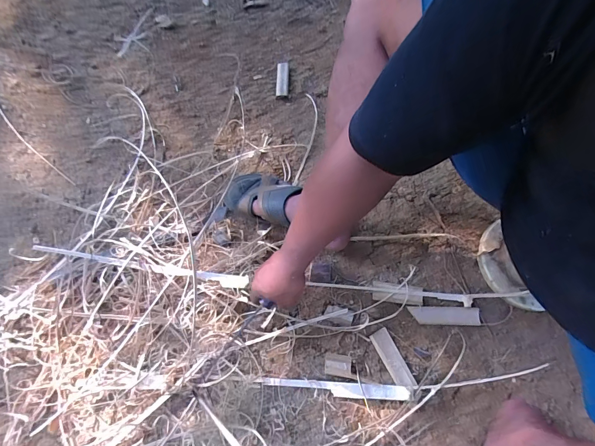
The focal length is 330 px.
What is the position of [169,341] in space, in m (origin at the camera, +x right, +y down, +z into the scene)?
(-0.244, 0.226, 0.630)

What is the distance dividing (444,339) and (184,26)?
101.2cm

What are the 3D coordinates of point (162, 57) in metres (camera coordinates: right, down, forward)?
(-0.356, -0.436, 0.870)

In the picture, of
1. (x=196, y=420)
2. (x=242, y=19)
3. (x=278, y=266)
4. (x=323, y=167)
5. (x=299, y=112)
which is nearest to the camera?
(x=323, y=167)

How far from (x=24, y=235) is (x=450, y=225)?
915 mm

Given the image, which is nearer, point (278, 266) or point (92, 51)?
point (278, 266)

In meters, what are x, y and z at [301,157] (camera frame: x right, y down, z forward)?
(0.009, -0.153, 0.772)

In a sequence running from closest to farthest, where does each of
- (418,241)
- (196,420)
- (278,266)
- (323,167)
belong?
(323,167)
(278,266)
(196,420)
(418,241)

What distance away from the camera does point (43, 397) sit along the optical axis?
59.5 cm

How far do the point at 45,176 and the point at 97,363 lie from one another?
1.447ft

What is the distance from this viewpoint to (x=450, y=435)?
0.609 m

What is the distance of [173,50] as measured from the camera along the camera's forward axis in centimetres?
88.2

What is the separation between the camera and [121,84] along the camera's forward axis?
832 millimetres

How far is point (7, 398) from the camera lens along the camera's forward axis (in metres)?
0.592

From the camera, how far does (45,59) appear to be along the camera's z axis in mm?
862

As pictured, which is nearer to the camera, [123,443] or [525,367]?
[123,443]

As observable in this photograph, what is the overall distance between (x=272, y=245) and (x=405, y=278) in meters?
0.283

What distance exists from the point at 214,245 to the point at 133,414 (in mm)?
331

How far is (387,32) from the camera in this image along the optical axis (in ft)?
1.299

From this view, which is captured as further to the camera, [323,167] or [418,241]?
[418,241]

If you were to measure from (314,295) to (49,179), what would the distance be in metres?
0.650

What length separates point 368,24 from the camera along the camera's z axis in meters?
0.406

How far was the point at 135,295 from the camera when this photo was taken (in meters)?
0.636
